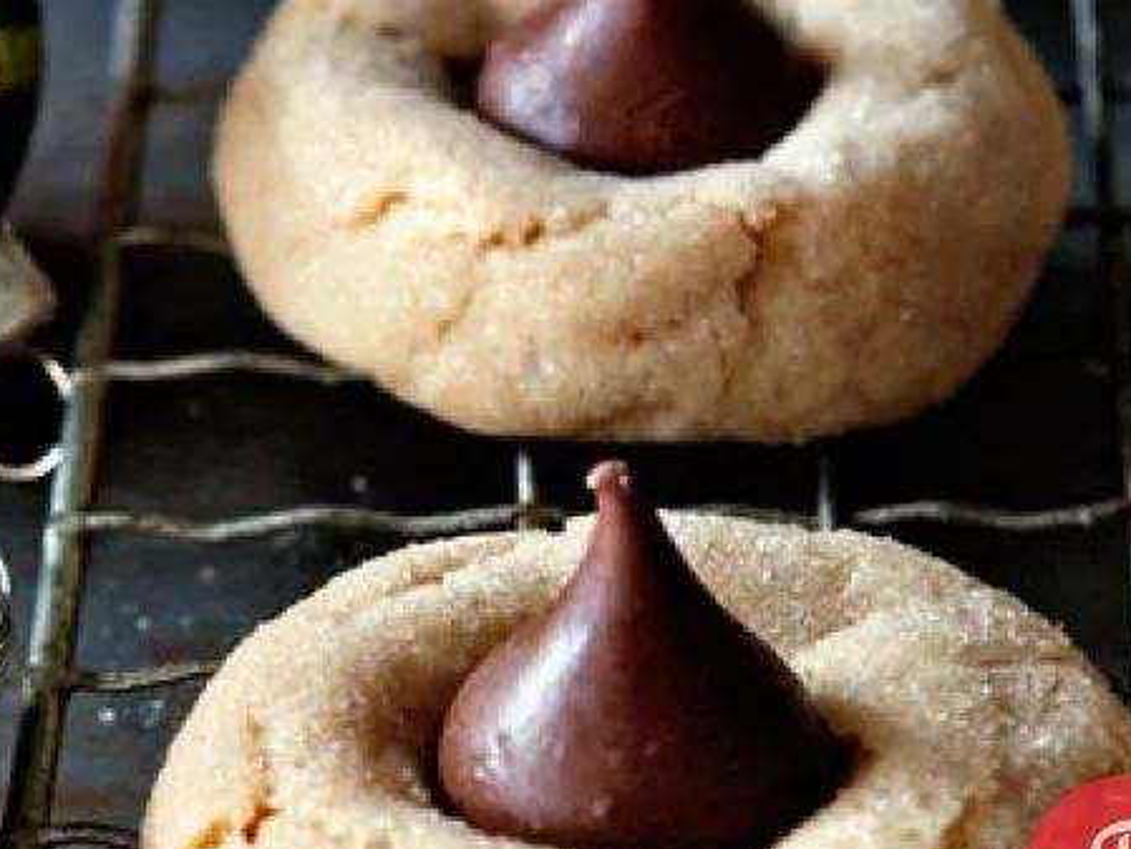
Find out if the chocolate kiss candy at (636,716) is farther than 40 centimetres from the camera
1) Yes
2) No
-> 2
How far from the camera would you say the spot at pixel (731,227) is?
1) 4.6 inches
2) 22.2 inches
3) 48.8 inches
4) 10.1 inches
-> 4
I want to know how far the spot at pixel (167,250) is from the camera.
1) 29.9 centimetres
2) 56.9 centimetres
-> 1
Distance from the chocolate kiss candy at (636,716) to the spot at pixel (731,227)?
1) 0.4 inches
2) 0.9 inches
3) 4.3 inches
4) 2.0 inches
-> 4
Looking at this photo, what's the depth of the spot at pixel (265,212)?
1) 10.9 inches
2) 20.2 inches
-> 1
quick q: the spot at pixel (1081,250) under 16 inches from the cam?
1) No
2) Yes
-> 2
